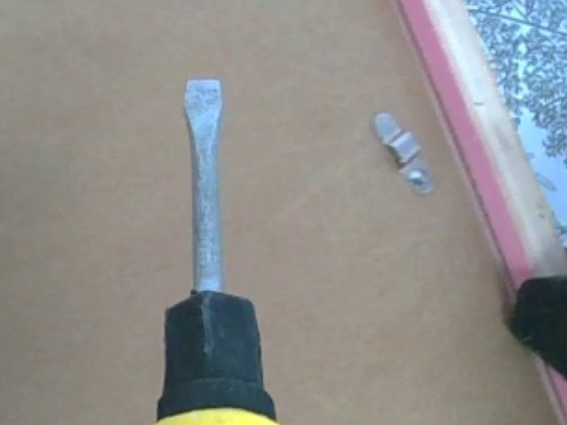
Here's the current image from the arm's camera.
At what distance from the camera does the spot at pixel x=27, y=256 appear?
6.1 inches.
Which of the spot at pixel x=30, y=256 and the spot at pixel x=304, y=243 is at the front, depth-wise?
The spot at pixel x=30, y=256.
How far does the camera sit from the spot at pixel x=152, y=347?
6.4 inches.
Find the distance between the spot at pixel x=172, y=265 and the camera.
6.7 inches.
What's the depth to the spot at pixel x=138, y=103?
7.0 inches.
